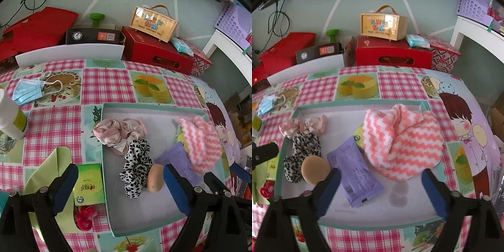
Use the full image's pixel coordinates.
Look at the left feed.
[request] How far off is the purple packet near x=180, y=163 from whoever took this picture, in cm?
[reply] Looks like 20.4 cm.
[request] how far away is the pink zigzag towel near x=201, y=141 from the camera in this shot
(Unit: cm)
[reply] Maybe 21.8 cm.
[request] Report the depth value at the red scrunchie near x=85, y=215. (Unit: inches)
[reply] 4.9 in, roughly.
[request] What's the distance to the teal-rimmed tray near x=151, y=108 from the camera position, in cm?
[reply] Its depth is about 25.1 cm.
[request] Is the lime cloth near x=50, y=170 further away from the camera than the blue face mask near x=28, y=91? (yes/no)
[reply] No
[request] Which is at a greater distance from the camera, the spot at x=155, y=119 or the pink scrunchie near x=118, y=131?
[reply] That would be the spot at x=155, y=119.
